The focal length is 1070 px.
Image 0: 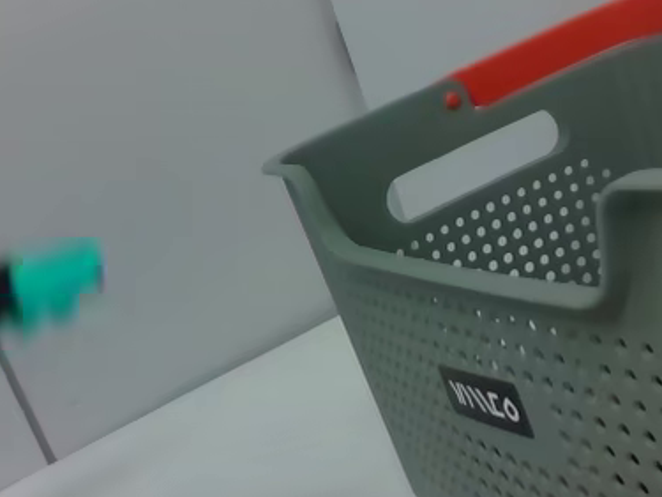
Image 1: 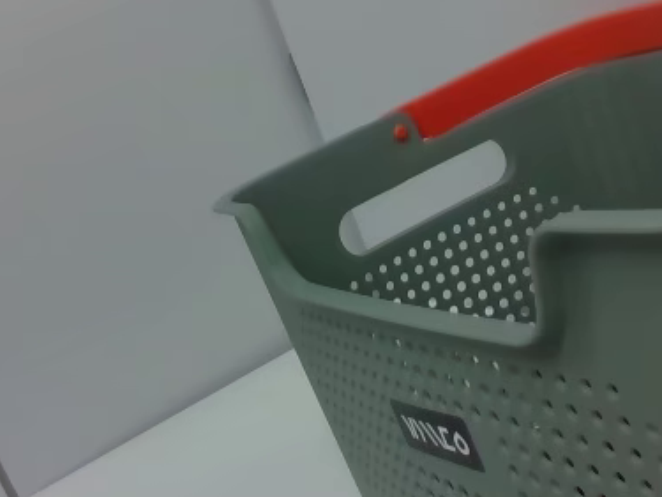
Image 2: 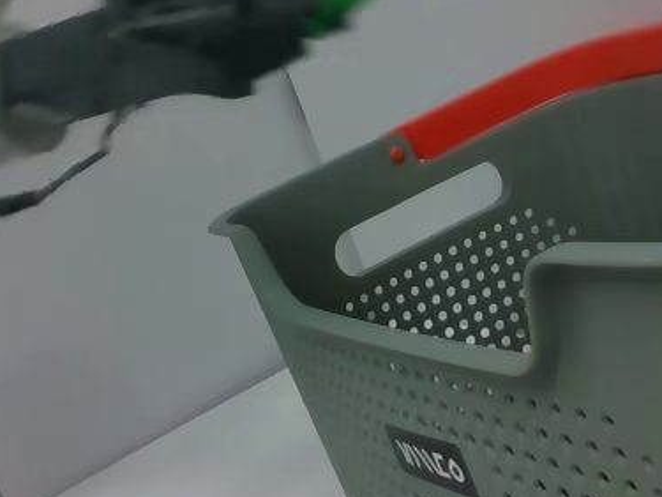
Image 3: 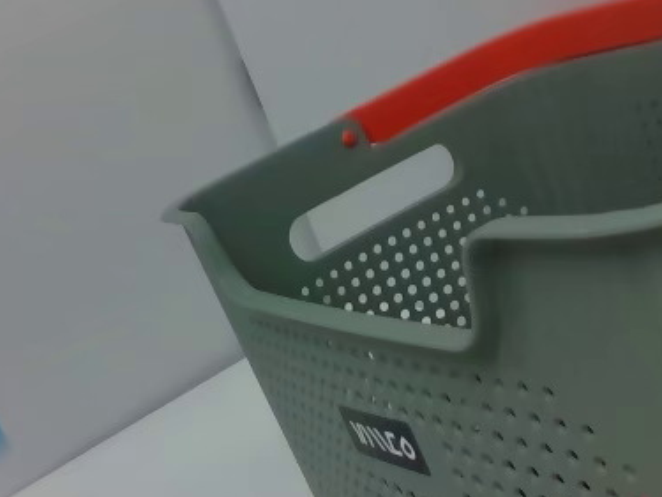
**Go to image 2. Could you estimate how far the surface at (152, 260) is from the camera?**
Around 0.891 m

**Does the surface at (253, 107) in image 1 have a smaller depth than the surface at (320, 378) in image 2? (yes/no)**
No

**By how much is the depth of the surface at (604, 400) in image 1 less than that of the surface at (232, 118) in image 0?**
0.592 m

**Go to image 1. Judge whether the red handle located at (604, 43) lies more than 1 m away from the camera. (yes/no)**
No

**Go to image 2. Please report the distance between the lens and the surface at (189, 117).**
Around 0.895 m

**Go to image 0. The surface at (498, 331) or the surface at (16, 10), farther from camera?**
The surface at (16, 10)

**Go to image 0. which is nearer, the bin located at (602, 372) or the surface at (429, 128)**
The bin located at (602, 372)

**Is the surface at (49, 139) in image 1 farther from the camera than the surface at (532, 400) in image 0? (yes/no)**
Yes

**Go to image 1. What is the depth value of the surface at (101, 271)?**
Around 0.875 m

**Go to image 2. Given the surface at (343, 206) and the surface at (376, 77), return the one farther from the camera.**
The surface at (376, 77)

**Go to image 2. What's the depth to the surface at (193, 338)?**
Around 0.911 m

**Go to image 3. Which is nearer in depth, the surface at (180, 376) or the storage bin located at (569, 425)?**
The storage bin located at (569, 425)

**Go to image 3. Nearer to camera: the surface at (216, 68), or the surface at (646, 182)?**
The surface at (646, 182)

